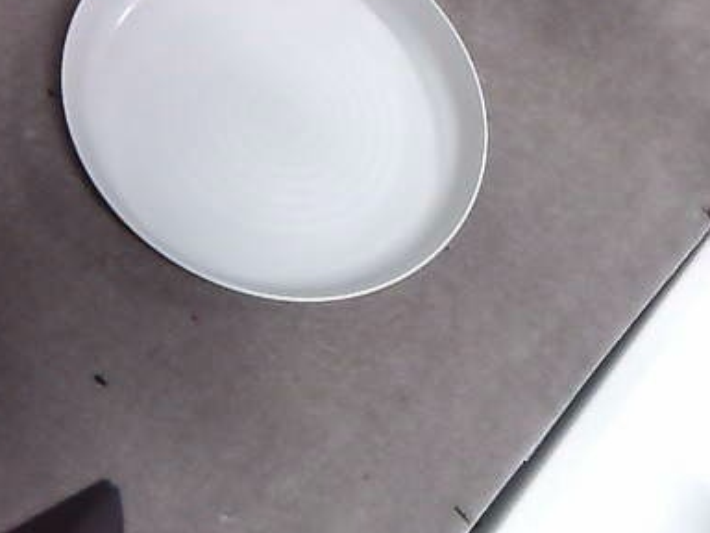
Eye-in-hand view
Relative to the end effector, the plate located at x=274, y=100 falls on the left.
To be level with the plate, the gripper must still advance twenty-eight centimetres.
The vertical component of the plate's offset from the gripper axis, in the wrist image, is two centimetres up.
